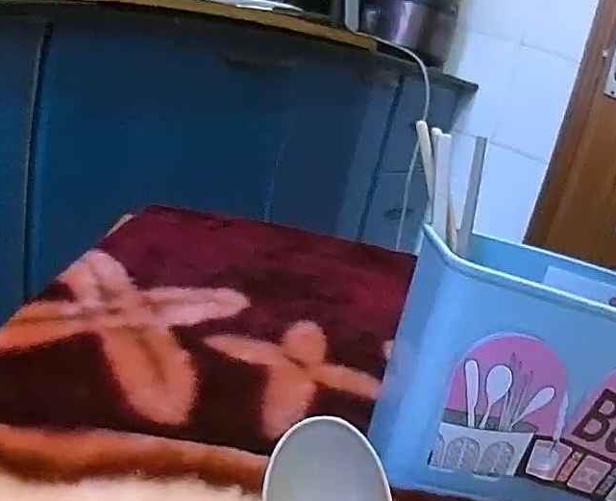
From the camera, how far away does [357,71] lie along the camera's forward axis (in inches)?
43.70

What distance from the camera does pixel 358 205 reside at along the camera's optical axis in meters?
1.33

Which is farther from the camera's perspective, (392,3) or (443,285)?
(392,3)

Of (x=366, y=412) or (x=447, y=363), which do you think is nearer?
(x=447, y=363)

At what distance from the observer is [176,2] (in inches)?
25.58

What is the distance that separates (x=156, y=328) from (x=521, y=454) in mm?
207

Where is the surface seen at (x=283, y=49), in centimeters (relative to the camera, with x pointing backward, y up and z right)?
(-90.9, 32.3, -4.0)

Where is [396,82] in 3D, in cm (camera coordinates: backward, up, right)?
(-125.1, 37.2, 18.3)

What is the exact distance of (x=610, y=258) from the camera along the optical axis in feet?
4.48

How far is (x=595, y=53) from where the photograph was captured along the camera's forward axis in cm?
131.6

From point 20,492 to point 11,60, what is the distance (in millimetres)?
504

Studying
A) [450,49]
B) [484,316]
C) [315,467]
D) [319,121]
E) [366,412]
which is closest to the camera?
[315,467]

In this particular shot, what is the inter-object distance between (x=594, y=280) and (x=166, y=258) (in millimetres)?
288

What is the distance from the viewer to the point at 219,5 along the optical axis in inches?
27.99

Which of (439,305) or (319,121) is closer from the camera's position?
(439,305)

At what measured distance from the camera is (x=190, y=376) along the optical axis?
0.29 metres

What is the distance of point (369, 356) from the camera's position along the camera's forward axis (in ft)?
1.15

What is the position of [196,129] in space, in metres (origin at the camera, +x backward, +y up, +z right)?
(-0.821, 0.176, -0.155)

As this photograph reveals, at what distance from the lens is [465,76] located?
1.58m

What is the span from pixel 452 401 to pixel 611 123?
1.32 metres

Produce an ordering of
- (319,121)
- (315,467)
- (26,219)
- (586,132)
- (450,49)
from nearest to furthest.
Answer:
(315,467) → (26,219) → (319,121) → (586,132) → (450,49)

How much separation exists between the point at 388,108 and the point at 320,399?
1.07 m

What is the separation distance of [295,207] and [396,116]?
369 millimetres
